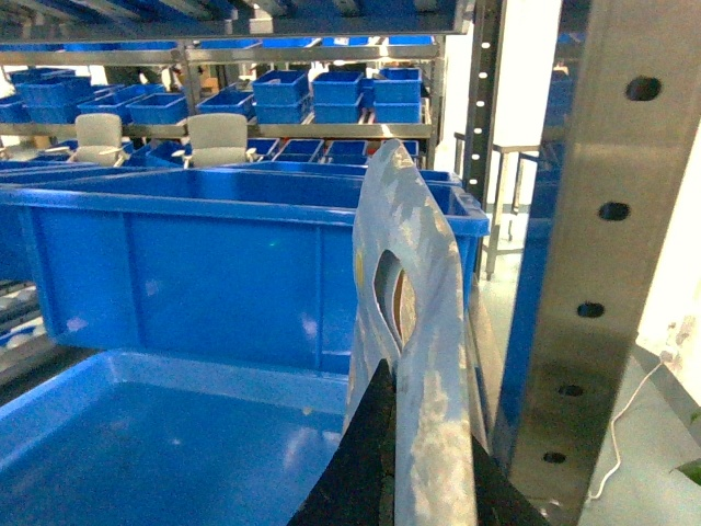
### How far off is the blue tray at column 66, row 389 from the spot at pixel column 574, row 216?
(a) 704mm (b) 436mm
b

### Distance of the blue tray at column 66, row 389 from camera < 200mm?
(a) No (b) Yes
a

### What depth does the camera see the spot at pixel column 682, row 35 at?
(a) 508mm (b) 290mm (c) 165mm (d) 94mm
c

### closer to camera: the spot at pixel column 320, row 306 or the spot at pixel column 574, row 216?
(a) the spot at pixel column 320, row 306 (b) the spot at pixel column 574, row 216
b

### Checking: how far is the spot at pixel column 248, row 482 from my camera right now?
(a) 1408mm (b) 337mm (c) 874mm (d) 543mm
b

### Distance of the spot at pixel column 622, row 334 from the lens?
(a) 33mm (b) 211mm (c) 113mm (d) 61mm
b

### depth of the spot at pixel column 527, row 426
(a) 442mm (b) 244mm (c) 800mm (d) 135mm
b

